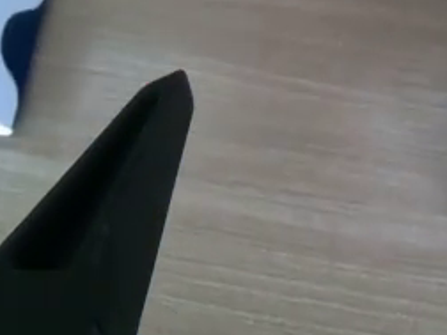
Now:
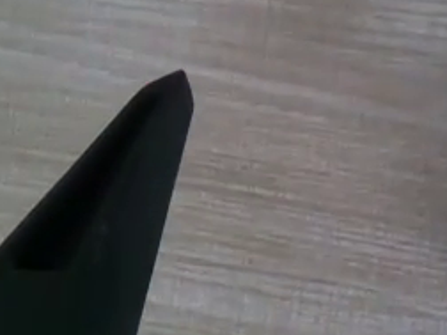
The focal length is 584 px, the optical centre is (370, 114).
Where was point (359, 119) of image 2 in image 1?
[389, 105]
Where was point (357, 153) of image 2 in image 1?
[388, 124]
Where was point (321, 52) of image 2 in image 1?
[368, 65]
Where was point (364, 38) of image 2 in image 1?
[393, 58]
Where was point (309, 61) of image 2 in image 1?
[360, 70]
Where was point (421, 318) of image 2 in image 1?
[426, 227]
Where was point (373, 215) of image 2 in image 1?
[397, 162]
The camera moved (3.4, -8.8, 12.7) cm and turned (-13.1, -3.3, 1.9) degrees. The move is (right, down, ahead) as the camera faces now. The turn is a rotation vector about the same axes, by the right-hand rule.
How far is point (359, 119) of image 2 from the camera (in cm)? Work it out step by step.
Match in image 1: (389, 105)
Lens distortion: small
With the camera's turn undone = (389, 105) rotated by (13.1, 3.3, -1.9) degrees = (421, -33)
Disparity in y = -33 − 119 = -152 px
Pixels from centre = -33 − 114 = -147 px
Depth = (focal length × move down − pixels from centre × move ahead) / disparity = (584 × (-8.8) − (-147) × 12.7) / (-152) = (-5139.2 − (-1866.9)) / (-152) = -3272.3 / (-152) = 21.5 cm
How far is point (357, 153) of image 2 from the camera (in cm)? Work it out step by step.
Match in image 1: (388, 124)
Lens distortion: small
With the camera's turn undone = (388, 124) rotated by (13.1, 3.3, -1.9) degrees = (421, -13)
Disparity in y = -13 − 153 = -166 px
Pixels from centre = -13 − 114 = -127 px
Depth = (focal length × move down − pixels from centre × move ahead) / disparity = (584 × (-8.8) − (-127) × 12.7) / (-166) = (-5139.2 − (-1612.9)) / (-166) = -3526.3 / (-166) = 21.2 cm
